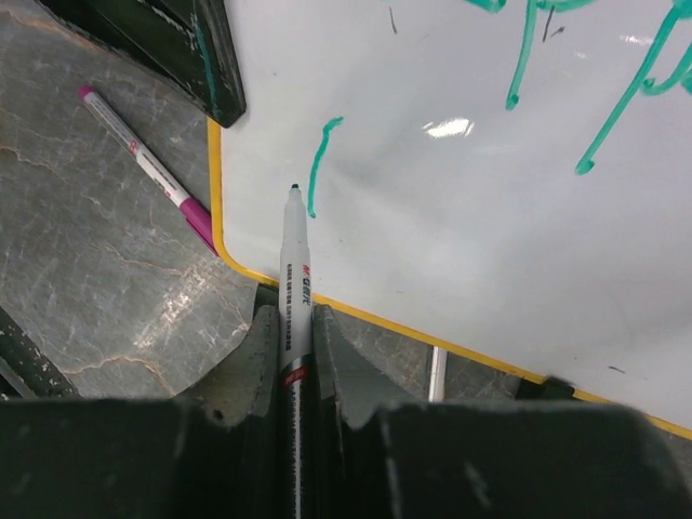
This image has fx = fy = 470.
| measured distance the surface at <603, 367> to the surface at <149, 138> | 10.8 inches |
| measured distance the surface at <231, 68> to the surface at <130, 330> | 7.3 inches |
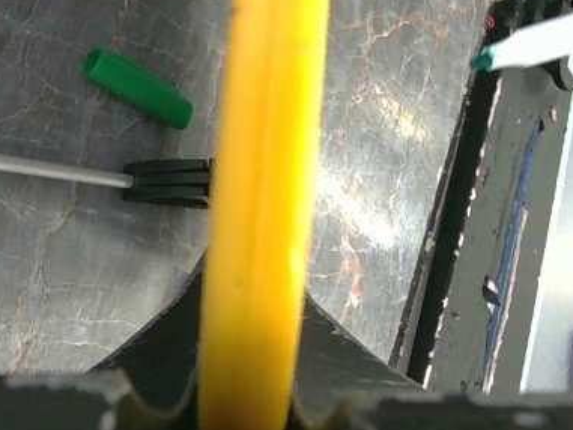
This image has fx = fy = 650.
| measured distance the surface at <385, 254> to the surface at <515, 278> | 5.9 inches |
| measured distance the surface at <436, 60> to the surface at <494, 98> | 3.0 inches |
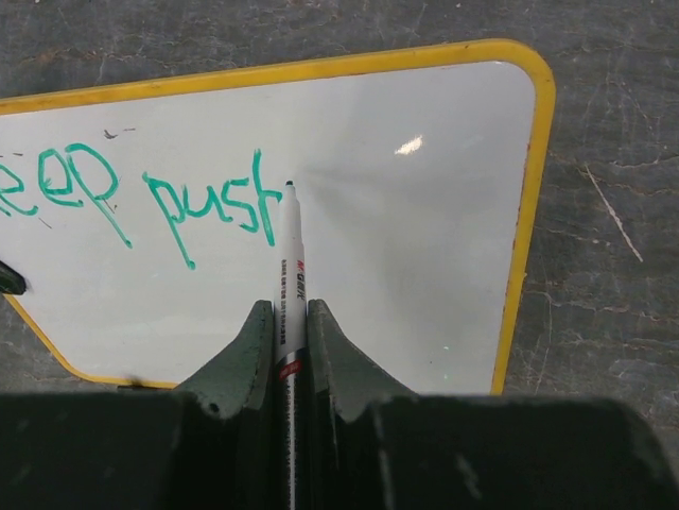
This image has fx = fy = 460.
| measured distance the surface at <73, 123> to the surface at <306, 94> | 4.0 inches |
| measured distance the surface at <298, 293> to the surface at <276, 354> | 0.9 inches |
